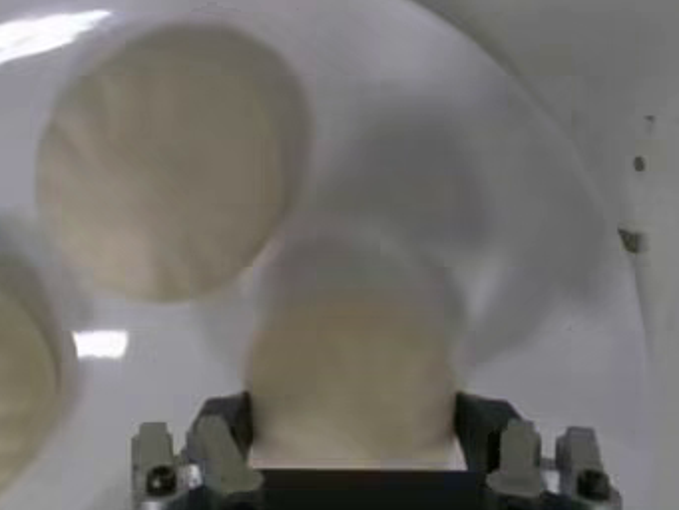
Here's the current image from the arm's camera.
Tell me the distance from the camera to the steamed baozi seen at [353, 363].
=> around 22.3 cm
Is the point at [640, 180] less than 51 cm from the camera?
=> yes
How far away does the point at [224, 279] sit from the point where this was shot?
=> around 22.9 cm
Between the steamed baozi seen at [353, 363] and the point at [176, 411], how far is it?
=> around 7.1 cm
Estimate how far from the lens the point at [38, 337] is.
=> around 22.6 cm
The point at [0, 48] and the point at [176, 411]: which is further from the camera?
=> the point at [176, 411]
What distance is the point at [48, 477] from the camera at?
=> around 23.6 cm
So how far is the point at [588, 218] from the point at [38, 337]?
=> around 19.8 cm
